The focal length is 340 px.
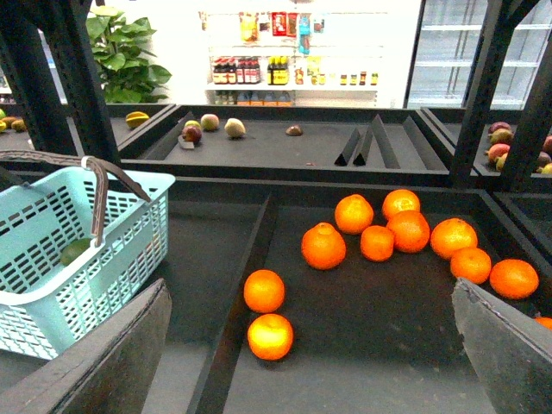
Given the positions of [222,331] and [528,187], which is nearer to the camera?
[222,331]

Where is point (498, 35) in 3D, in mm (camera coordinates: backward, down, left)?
(-744, -384, -487)

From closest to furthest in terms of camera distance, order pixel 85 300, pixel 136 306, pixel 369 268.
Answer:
pixel 136 306, pixel 85 300, pixel 369 268

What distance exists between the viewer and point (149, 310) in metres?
0.085

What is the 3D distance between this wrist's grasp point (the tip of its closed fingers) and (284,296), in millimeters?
566

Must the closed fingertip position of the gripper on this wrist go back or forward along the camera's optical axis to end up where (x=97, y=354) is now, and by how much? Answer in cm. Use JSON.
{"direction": "back", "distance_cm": 3.1}

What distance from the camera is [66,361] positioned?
0.068m

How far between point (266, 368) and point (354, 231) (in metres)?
0.411

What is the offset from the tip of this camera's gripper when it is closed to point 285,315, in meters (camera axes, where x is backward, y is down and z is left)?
(-0.552, 0.176, -0.010)

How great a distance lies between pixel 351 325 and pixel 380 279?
144 millimetres

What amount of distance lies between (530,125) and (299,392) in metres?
0.810

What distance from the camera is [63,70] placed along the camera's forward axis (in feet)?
2.695

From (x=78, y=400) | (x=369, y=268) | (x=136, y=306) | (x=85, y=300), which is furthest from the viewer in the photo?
(x=369, y=268)

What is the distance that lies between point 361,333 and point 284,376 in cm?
16.4

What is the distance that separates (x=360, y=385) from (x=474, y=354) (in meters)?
0.505

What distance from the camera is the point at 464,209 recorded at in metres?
0.910

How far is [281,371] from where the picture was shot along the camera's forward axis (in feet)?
1.803

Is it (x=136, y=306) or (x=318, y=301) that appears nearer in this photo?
(x=136, y=306)

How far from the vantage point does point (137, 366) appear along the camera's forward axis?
81 mm

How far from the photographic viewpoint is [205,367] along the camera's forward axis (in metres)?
0.487

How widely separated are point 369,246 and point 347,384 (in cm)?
30.8

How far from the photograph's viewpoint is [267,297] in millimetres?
620

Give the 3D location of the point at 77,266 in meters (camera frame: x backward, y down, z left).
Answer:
(-0.466, 0.075, 0.272)

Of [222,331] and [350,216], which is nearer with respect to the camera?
[222,331]

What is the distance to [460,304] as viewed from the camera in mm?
94

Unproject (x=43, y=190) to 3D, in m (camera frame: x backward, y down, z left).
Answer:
(-0.723, -0.044, 0.494)

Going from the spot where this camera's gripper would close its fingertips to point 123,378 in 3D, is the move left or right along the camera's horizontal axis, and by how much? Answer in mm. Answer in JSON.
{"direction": "left", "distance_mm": 42}
